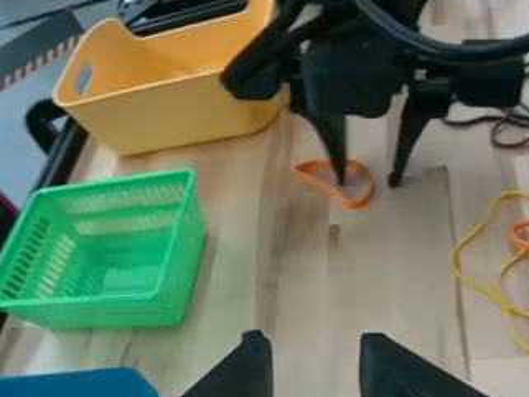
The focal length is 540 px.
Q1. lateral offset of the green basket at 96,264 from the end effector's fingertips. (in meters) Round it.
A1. 0.15 meters to the left

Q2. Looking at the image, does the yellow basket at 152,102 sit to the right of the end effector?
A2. no

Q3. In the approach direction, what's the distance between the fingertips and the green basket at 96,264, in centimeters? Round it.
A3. approx. 32 centimeters

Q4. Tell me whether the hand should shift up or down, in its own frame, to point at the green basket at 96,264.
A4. down

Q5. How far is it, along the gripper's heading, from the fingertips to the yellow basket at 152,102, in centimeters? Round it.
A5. approx. 37 centimeters

